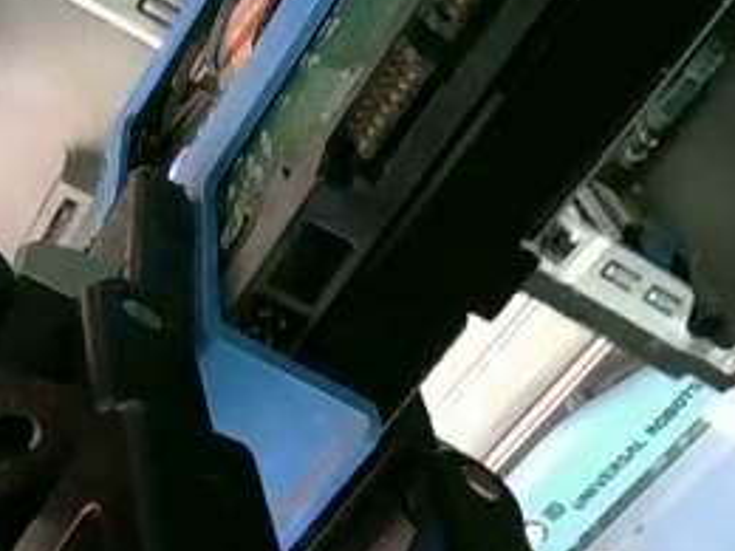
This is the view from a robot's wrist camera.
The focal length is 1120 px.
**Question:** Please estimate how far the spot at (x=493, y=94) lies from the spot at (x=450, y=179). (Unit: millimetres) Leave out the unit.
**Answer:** 10

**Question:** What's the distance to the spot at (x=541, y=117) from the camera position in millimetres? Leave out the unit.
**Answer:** 130

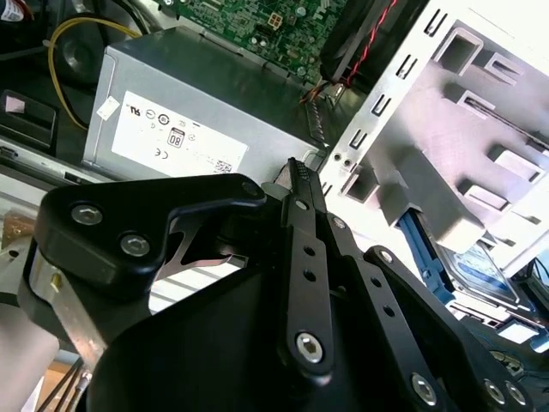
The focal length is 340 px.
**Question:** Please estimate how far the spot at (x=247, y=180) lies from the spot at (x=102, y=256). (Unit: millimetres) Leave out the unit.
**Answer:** 61

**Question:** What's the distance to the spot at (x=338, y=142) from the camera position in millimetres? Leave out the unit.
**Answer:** 194

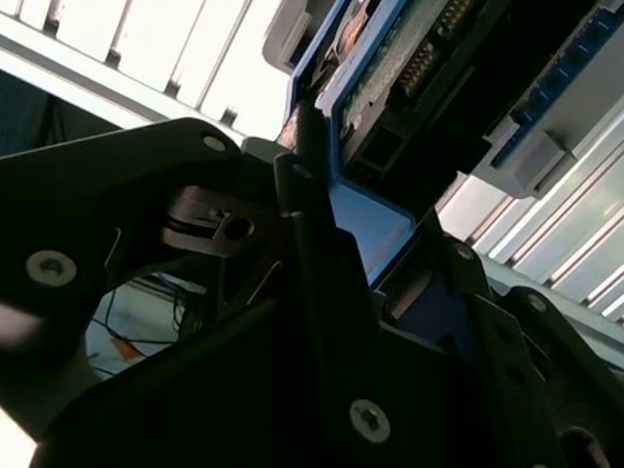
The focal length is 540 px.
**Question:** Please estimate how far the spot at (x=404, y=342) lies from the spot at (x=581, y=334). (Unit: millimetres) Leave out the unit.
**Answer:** 418

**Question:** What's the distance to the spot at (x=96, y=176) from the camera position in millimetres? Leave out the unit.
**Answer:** 89

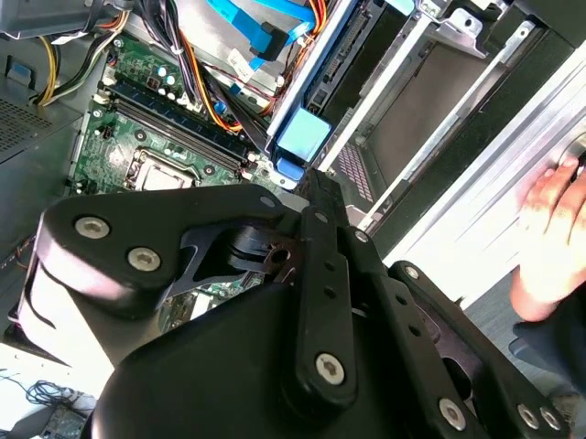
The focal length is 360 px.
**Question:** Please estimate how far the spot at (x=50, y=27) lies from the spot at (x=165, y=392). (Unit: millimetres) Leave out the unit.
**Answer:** 251

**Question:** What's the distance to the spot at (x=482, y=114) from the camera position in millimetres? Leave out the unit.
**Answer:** 186

